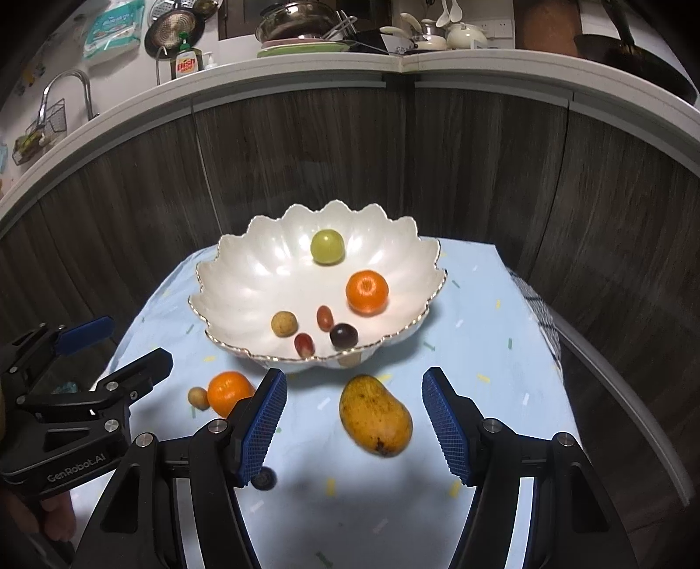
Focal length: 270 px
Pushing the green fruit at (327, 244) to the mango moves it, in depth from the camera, closer
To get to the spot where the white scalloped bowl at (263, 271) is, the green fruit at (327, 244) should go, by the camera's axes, 9.0 cm to the left, 3.4 cm down and 1.0 cm forward.
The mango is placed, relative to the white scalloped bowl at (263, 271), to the right in this shot.
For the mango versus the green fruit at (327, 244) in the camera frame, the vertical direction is down.
